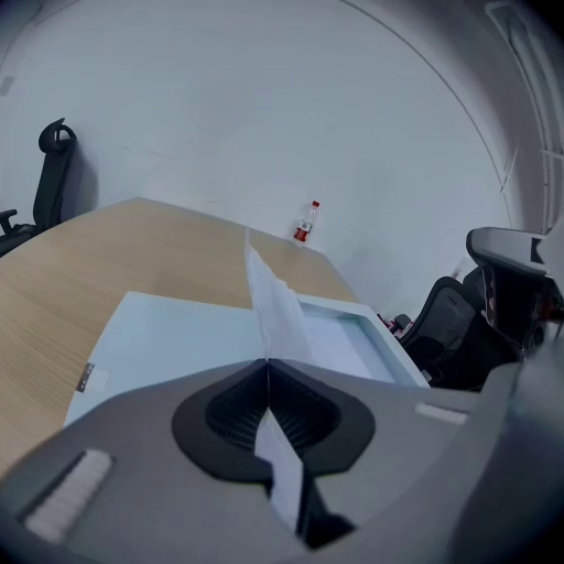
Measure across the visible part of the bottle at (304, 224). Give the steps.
True size: about 21.2 cm
Edges: (297, 242), (316, 201)
Size in pixels = sqrt((316 - 297)^2 + (242 - 201)^2) = 45 px
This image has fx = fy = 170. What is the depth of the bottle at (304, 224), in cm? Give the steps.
Depth = focal length * true size / size in pixels = 170 * 21.2 / 45 = 80.1 cm
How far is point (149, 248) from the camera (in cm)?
35.5
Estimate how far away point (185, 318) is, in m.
0.239
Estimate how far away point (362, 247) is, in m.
0.887
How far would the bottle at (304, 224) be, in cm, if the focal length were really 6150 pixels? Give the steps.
Depth = focal length * true size / size in pixels = 6150 * 21.2 / 45 = 2897.3 cm
